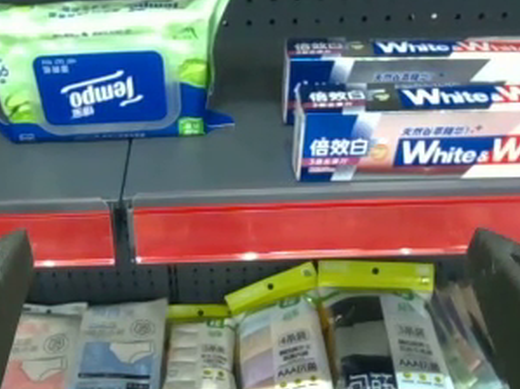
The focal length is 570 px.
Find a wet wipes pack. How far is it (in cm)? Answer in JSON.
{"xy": [101, 63], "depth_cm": 40.5}
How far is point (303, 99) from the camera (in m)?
0.371
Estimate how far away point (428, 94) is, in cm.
36.7
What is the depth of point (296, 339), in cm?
72.7
